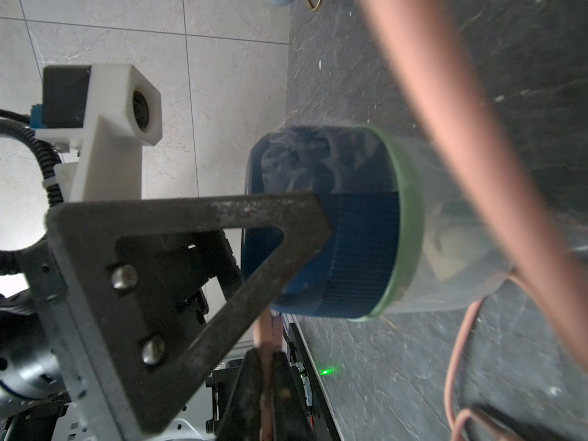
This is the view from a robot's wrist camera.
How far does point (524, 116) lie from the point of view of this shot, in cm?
In camera coordinates, point (524, 116) has a depth of 11.6 cm.

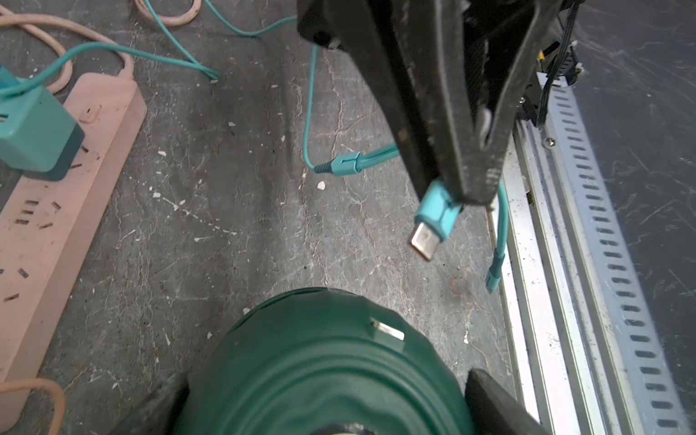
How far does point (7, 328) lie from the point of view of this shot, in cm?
In camera coordinates, point (7, 328) has a depth of 15.3 cm.

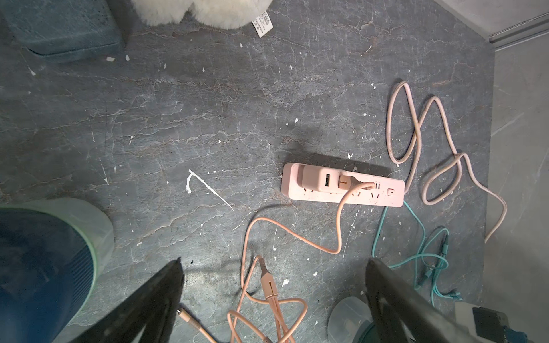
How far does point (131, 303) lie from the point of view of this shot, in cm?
In camera coordinates, point (131, 303) has a depth of 6.8 cm.

